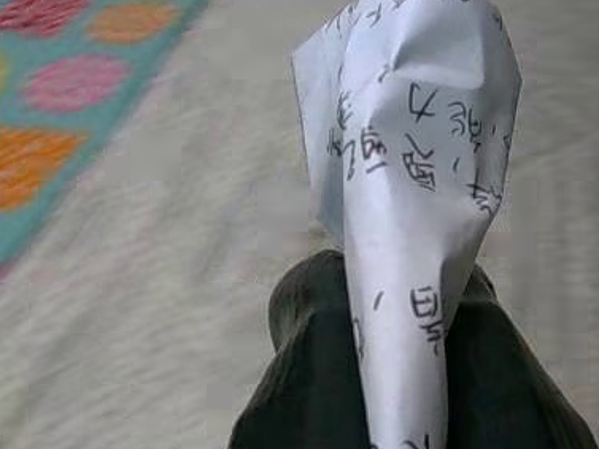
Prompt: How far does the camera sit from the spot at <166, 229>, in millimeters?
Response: 634 millimeters

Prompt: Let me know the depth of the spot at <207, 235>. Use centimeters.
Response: 62.4 centimeters

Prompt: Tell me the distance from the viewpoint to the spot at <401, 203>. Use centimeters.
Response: 6.5 centimeters

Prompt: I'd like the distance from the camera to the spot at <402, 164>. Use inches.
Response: 2.7 inches

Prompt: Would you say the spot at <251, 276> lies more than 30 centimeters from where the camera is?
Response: yep

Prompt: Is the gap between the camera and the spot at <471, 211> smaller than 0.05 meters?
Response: nope

